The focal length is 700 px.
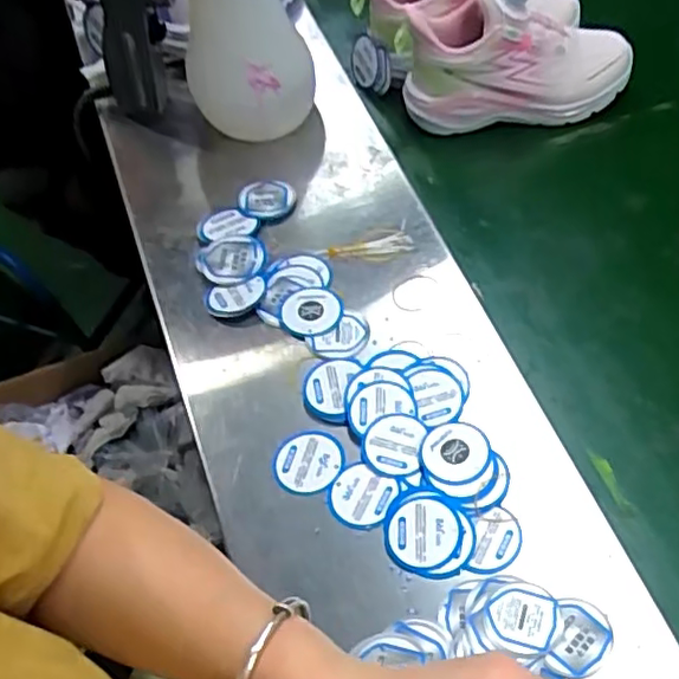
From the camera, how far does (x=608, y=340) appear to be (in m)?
0.539

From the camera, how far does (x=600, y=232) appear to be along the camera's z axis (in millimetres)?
609

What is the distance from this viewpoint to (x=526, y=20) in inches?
25.01

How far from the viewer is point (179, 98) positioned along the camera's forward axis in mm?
746

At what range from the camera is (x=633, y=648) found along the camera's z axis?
374mm

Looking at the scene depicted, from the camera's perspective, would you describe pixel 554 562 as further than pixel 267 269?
No

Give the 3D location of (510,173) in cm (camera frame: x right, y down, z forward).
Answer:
(16.6, -15.6, 68.3)

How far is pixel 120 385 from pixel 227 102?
0.539 metres

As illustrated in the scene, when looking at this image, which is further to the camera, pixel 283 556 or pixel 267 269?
pixel 267 269

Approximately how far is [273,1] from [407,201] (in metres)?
0.187

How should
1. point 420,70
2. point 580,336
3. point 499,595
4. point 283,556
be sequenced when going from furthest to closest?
point 420,70 > point 580,336 > point 283,556 > point 499,595

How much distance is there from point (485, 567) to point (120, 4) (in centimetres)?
52.3

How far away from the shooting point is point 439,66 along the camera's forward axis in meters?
0.668

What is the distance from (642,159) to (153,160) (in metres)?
0.456

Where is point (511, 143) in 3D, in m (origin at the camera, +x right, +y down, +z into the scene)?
(0.172, -0.188, 0.705)

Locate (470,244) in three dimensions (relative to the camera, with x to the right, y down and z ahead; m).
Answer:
(0.117, -0.081, 0.624)

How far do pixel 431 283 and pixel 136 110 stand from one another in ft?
1.130

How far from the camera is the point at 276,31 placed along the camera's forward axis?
0.643 meters

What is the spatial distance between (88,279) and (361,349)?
1.260 metres

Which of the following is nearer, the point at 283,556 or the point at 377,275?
the point at 283,556

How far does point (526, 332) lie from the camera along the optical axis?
0.557 m

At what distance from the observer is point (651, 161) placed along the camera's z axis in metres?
0.655

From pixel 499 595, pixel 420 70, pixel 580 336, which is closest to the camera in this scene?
pixel 499 595
